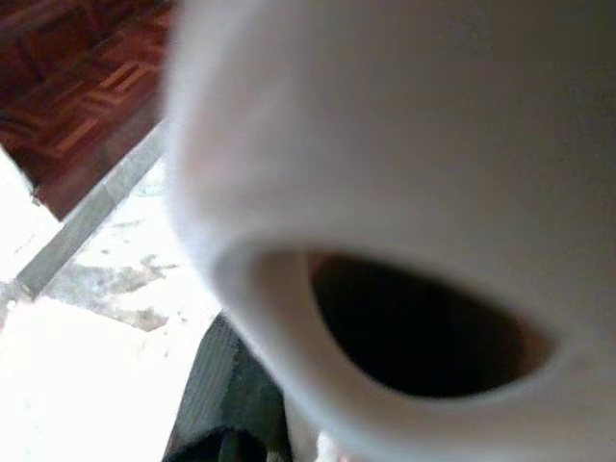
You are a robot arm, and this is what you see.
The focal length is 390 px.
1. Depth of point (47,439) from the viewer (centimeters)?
69.7 cm.
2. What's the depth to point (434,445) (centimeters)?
Approximately 5.6 cm.
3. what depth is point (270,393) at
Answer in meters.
Around 0.068 m.
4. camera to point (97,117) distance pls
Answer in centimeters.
Around 92.1 cm.
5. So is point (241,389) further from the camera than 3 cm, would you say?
yes
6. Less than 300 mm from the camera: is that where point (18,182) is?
no
